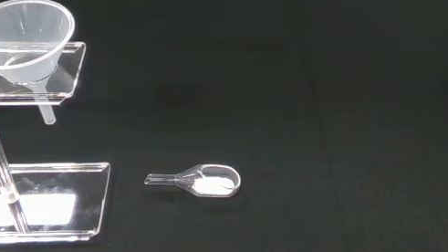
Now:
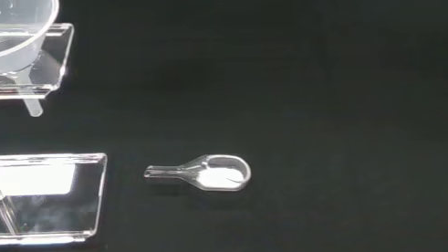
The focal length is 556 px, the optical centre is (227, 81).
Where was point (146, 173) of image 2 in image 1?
[146, 181]
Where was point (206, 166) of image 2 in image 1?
[201, 175]
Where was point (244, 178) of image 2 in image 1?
[235, 185]
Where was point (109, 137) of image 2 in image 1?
[112, 147]
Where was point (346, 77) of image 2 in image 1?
[332, 98]
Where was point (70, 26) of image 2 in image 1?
[83, 44]
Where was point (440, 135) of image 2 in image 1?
[416, 151]
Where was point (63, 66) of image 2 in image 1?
[76, 78]
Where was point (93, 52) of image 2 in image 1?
[100, 73]
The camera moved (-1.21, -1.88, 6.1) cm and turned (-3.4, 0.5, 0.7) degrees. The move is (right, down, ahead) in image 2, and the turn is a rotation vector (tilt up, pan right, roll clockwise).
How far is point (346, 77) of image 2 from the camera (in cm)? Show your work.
In image 1: (332, 98)
Lens distortion: small
Without the rotation = (332, 98) rotated by (3.4, -0.5, -0.7) degrees = (327, 64)
Parallax in x = 327 - 346 = -19 px
Pixels from centre = 327 - 227 = 100 px
Depth = (focal length * move right - pixels from centre * move ahead) / parallax = (556 * (-1.21) - 100 * 6.1) / (-19) = (-672.76 - 610) / (-19) = -1282.76 / (-19) = 67.5 cm
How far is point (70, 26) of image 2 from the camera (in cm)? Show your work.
In image 1: (83, 44)
Lens distortion: small
Without the rotation = (83, 44) rotated by (3.4, -0.5, -0.7) degrees = (76, 12)
Parallax in y = 12 - 26 = -14 px
Pixels from centre = 12 - 81 = -69 px
Depth = (focal length * move down - pixels from centre * move ahead) / parallax = (556 * (-1.88) - (-69) * 6.1) / (-14) = (-1045.28 - (-420.9)) / (-14) = -624.38 / (-14) = 44.6 cm
